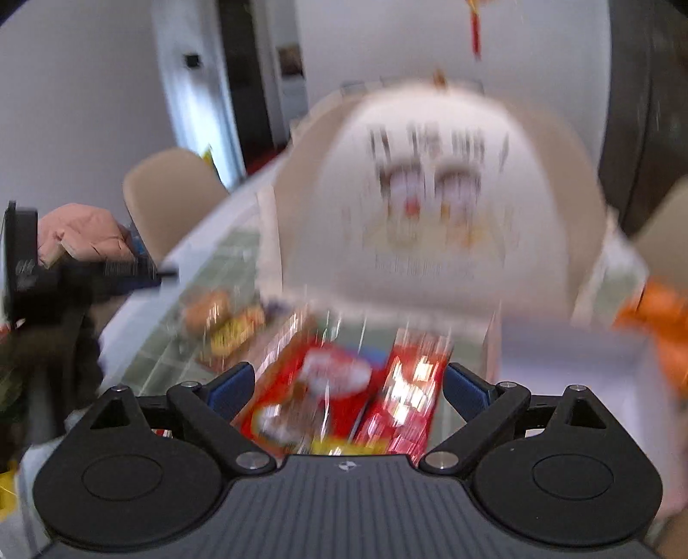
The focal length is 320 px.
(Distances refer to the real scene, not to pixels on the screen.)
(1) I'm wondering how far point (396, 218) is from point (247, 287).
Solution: 0.24 m
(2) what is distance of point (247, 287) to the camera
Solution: 0.45 m
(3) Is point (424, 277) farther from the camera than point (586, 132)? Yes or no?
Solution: No
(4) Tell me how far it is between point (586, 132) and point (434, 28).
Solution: 1.08 m
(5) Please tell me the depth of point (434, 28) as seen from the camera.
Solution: 1.25 m
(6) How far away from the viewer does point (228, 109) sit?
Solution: 2.70 m
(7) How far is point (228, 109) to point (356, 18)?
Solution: 1.89 m
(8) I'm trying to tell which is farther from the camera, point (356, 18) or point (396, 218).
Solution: Point (356, 18)
